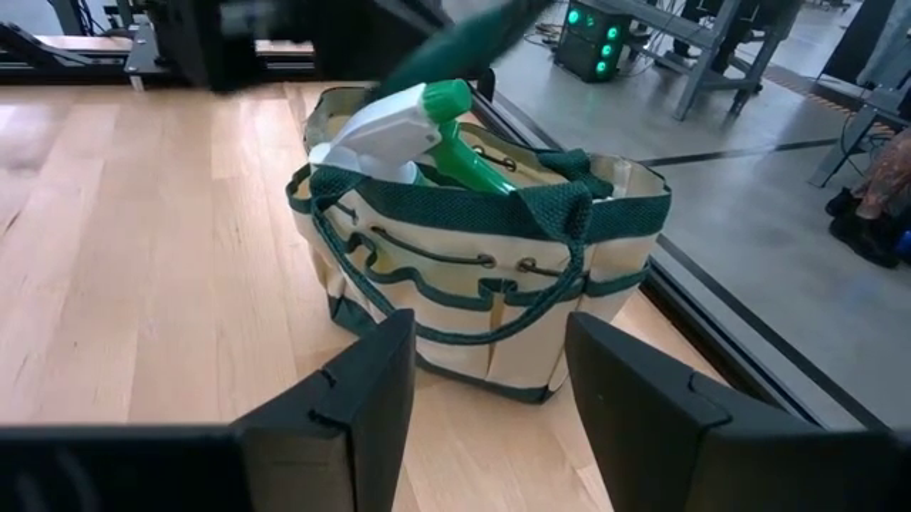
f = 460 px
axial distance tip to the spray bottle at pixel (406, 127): 9 centimetres
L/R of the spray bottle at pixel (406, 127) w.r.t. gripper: left
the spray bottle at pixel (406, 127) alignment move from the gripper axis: 3 centimetres left; 4 centimetres up
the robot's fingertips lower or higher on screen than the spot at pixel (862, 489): higher
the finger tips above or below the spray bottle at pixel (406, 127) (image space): below
